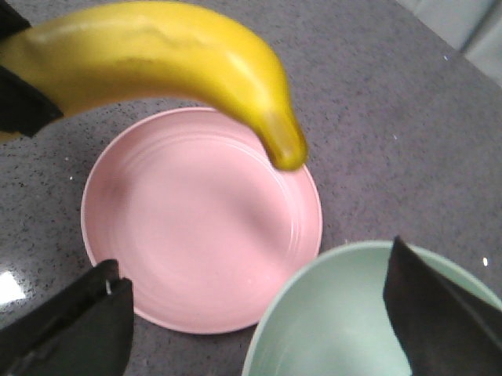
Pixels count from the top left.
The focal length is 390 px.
**Question:** Is it true that the banana is anywhere but the right half of the image?
**Answer:** Yes

**Question:** Viewing the camera frame through a mirror by mistake, on which side of the gripper would the banana seem to be, right or left?
**Answer:** Right

